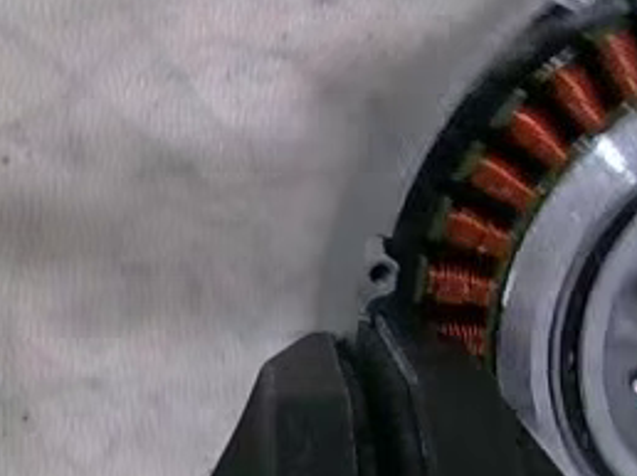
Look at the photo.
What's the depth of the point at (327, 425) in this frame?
0.073 meters.

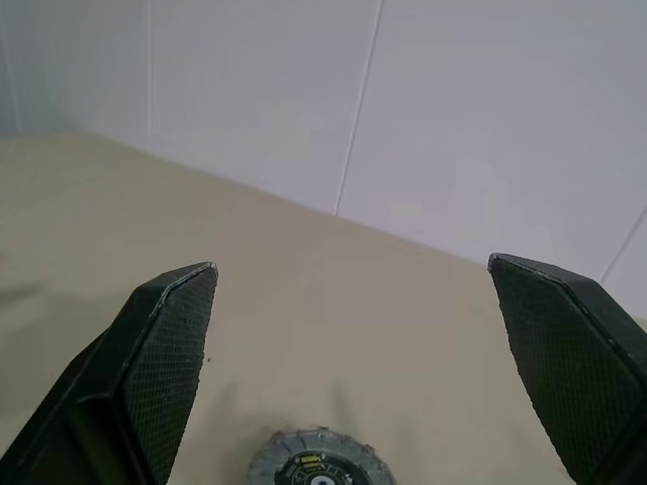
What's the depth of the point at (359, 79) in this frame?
0.588 meters.

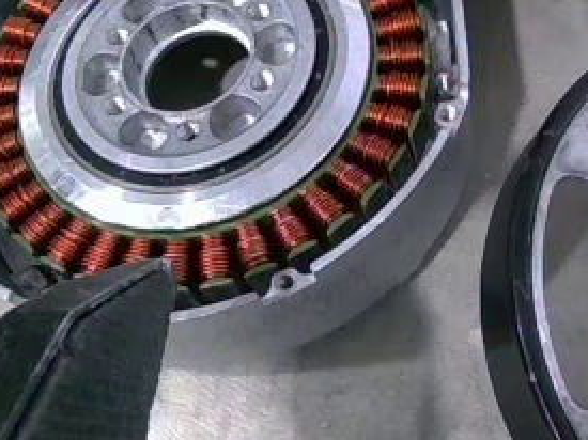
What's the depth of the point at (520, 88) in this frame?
0.145 meters.

